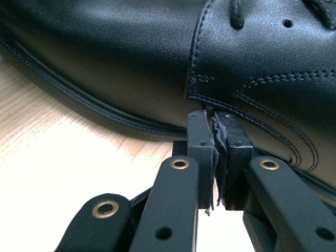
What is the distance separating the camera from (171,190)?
6.2 centimetres

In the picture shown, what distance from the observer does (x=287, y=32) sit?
0.089 meters

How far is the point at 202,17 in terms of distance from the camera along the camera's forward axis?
9.3cm

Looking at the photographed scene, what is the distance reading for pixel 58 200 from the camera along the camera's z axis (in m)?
0.118

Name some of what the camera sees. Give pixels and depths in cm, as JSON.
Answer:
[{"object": "shoe", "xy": [259, 58], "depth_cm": 9.1}]

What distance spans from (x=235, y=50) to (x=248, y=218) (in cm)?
6.5

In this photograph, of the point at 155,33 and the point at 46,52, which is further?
the point at 46,52

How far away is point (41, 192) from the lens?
11.7cm

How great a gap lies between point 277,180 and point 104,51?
0.086 m

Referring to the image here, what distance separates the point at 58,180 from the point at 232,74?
10.1 centimetres

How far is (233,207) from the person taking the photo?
0.082 meters

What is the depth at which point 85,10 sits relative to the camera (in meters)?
0.103

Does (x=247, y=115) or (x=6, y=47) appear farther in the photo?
(x=6, y=47)

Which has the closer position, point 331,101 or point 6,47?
point 331,101

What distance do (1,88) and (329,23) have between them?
0.164 m

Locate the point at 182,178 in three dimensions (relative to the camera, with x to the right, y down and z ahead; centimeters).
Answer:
(0.4, 1.5, 6.6)

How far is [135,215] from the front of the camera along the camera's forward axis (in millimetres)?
63

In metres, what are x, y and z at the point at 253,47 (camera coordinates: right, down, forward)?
(0.035, -0.032, 0.091)
